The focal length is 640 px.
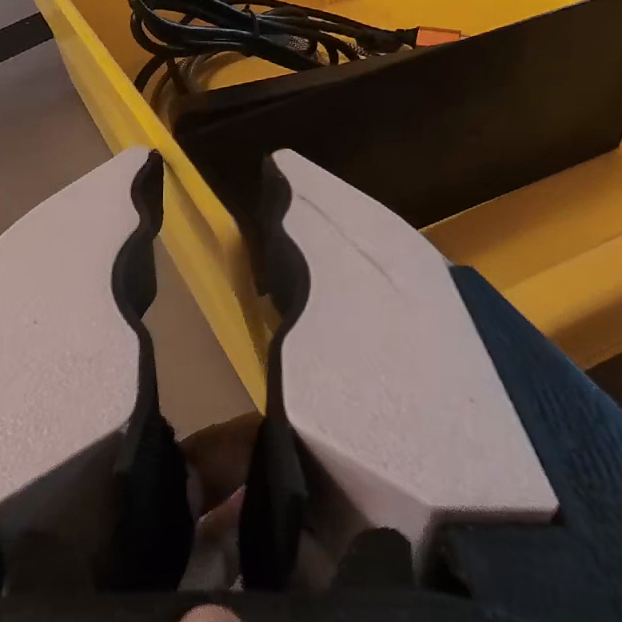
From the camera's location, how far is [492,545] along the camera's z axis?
0.223 feet

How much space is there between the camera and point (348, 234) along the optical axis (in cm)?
10.1

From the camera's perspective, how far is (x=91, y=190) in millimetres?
104

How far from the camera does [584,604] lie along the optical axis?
65 millimetres

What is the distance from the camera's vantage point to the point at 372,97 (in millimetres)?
189
